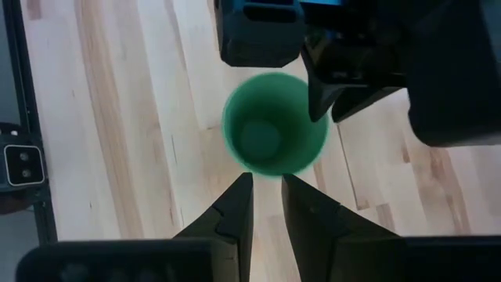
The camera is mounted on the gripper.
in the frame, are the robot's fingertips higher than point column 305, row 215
yes
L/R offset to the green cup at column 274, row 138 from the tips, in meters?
right: 0.022
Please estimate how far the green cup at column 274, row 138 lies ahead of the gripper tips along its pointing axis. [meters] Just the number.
0.214
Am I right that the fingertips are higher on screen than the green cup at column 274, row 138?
no
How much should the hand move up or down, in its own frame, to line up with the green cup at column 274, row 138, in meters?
down: 0.058
